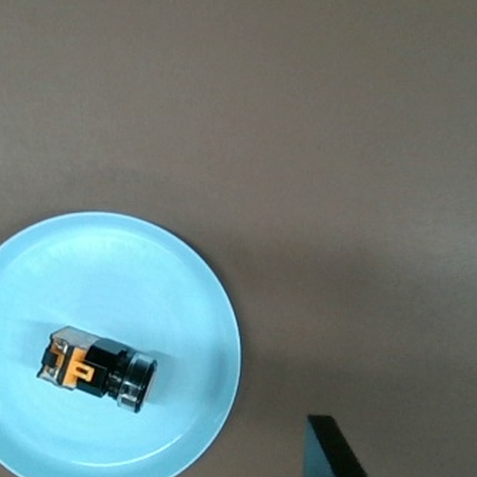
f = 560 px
So if the switch near (x=99, y=370) were to go to where the blue plate near (x=0, y=316) is, what's that move in the camera's left/right, up/down and forward/back? Report lengths in centimeters. Answer: left by 7.0 cm, up by 2.8 cm and forward by 3.4 cm
The gripper's maximum opening is 5.7 cm. Is the switch narrow enough to go between the fingers? Reply YES or NO. Answer: YES
